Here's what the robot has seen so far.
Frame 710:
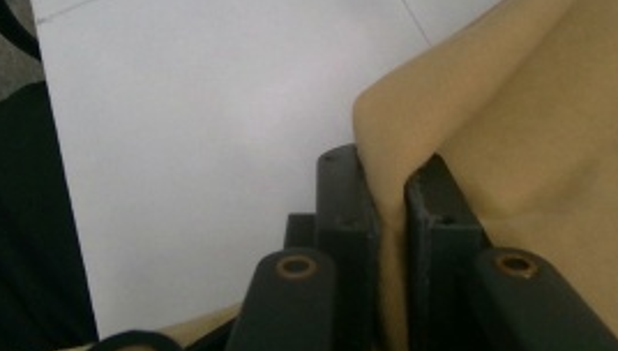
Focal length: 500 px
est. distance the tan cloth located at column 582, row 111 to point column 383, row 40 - 2 in
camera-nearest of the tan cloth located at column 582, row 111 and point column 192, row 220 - the tan cloth located at column 582, row 111
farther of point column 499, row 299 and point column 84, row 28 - point column 84, row 28
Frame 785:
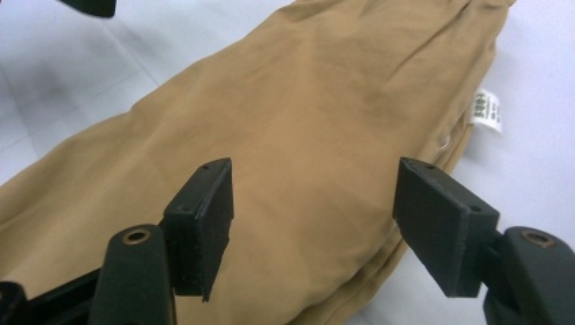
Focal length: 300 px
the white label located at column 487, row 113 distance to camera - 6 in
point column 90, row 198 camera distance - 6 in
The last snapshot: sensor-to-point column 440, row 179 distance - 3 in
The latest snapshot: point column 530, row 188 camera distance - 6 in
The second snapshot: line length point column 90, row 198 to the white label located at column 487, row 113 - 8 in
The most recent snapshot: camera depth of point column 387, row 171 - 5 in
